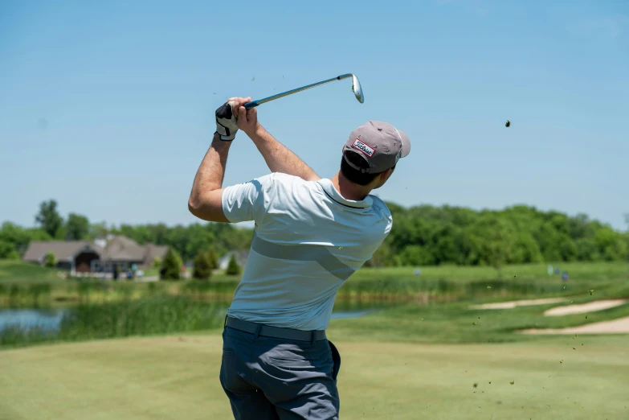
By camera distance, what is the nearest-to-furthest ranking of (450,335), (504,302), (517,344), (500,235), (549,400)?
(549,400) → (517,344) → (450,335) → (504,302) → (500,235)

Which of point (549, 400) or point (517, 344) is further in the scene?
point (517, 344)

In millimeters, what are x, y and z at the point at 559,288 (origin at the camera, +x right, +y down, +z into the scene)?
(11803, 3773, 33094)

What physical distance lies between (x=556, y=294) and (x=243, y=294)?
24108mm

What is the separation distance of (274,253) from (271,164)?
1.32 ft

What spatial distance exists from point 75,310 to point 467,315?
996 cm

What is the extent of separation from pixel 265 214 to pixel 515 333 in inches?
472

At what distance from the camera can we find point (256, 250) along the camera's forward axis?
2590 mm

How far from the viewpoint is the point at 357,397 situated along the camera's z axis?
610 cm

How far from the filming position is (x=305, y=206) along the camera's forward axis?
2.48m

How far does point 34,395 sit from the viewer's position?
6387mm

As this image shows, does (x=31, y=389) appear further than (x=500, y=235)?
No

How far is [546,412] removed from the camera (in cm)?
545

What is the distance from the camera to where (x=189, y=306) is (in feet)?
56.8

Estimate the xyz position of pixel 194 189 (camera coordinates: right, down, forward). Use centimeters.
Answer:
(-46, -8, 261)

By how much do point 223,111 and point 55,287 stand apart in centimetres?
3618

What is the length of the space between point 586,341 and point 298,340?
28.8 feet

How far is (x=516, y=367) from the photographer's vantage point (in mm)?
7453

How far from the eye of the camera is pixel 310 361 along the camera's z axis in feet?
8.59

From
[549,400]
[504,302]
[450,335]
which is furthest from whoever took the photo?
[504,302]

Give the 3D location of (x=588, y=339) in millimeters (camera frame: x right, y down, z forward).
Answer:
(4246, 1998, 10648)

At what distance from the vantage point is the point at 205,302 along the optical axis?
31.9 metres

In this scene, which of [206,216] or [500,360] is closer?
[206,216]
